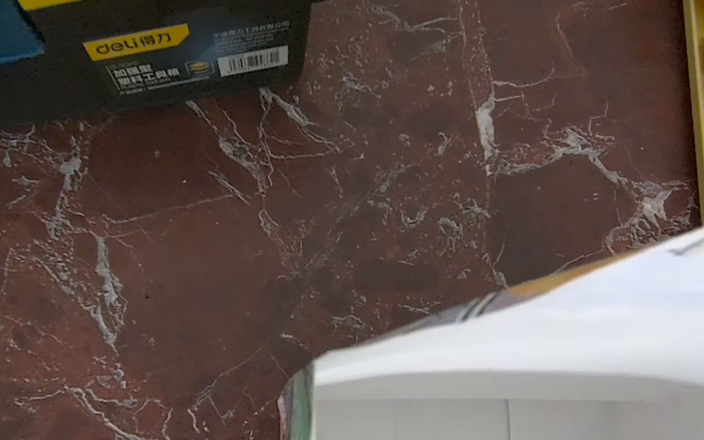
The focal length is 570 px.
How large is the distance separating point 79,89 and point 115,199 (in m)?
0.065

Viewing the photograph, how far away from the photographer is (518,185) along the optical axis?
396mm

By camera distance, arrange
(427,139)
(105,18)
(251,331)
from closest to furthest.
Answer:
(105,18) → (251,331) → (427,139)

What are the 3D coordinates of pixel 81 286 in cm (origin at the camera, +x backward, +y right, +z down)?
(-34.0, -17.0, 4.0)

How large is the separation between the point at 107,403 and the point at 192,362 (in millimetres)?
56

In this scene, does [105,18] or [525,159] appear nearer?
[105,18]

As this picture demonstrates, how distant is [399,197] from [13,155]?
9.84 inches

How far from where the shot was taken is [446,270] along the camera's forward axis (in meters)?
0.373

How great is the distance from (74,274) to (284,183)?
0.143 meters

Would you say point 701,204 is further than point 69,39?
Yes

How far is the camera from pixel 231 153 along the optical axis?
375 millimetres

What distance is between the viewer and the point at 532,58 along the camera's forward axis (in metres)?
0.422

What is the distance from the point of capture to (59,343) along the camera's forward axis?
1.079 ft

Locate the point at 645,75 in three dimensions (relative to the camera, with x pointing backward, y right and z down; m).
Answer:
(-0.429, 0.200, -0.089)

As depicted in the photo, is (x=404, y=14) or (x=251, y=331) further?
(x=404, y=14)

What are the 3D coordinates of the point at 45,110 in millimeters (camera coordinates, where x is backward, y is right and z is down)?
(-341, -187, -61)

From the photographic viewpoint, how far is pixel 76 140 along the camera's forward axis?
14.34 inches

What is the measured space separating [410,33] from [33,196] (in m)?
0.269

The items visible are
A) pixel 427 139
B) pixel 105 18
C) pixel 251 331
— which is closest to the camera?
pixel 105 18

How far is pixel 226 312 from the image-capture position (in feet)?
1.139

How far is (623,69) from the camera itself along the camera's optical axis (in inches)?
16.89

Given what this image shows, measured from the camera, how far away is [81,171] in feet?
1.179

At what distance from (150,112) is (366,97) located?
0.470ft
